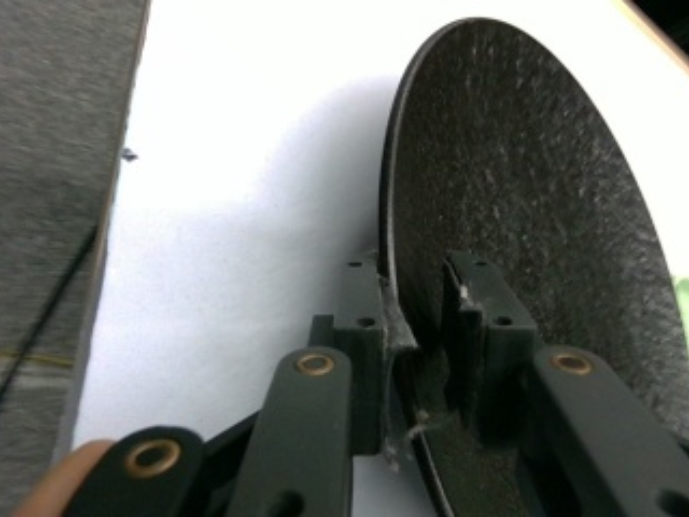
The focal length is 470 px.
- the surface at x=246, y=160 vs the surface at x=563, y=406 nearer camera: surface at x=563, y=406
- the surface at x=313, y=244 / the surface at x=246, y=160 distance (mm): 30
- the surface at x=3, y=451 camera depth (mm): 609
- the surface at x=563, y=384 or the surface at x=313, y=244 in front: surface at x=563, y=384
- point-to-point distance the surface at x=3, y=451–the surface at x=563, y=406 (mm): 748
